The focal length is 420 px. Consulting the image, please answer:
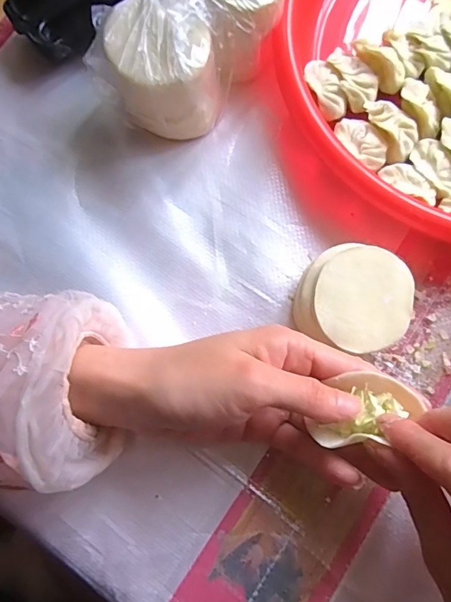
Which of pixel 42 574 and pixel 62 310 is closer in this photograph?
pixel 62 310

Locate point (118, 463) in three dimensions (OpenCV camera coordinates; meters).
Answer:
(-0.065, 0.099, 0.253)

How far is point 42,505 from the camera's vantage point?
247 millimetres

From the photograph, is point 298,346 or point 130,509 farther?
point 130,509

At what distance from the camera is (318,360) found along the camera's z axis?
21.8 centimetres

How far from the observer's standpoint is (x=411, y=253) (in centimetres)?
28.4

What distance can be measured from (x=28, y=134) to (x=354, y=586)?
372 mm

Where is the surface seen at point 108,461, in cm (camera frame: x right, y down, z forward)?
(-6.6, 9.0, 23.4)

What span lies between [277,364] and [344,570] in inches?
5.17

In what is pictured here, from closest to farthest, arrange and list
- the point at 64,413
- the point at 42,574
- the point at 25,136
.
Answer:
the point at 64,413
the point at 25,136
the point at 42,574

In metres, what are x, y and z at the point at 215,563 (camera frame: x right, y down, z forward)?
(-0.006, 0.153, 0.238)

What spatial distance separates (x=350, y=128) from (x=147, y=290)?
0.563ft

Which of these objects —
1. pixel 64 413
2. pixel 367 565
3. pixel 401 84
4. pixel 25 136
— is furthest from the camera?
pixel 25 136

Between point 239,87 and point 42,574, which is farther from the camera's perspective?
point 42,574

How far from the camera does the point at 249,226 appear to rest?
0.292m

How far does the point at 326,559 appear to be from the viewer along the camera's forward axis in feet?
0.775

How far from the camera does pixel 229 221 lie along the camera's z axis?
294 millimetres

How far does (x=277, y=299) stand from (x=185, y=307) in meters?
0.061

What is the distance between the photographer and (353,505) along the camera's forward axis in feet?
0.800

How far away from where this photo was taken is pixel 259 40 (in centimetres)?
28.1

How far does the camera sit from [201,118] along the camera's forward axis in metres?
0.293

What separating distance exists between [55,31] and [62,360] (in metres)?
0.283

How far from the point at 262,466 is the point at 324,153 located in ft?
0.651
